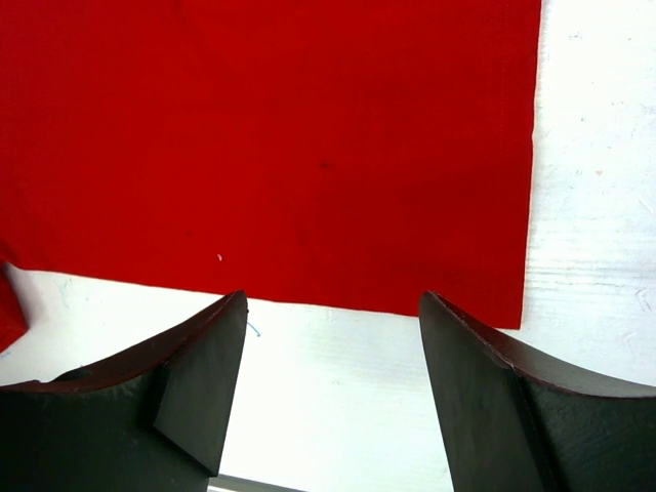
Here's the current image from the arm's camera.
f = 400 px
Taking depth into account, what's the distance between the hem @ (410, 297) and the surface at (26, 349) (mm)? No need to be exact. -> 343 millimetres
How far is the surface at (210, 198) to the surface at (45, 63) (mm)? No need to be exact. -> 151 millimetres
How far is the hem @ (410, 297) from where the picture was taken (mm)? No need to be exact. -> 241 millimetres
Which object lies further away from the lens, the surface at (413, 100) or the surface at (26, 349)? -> the surface at (26, 349)
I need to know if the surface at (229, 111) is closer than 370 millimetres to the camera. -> yes
